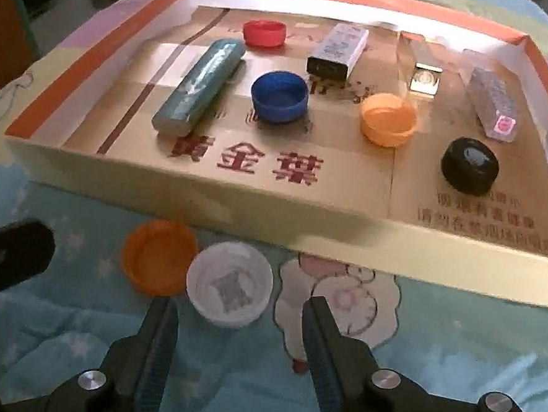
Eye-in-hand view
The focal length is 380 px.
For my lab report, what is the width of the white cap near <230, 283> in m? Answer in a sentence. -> For the white cap near <230, 283>, the width is 0.030 metres.
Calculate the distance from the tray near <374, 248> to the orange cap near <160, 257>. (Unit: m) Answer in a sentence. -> Measured in 3D, the distance from the tray to the orange cap near <160, 257> is 0.080 metres.
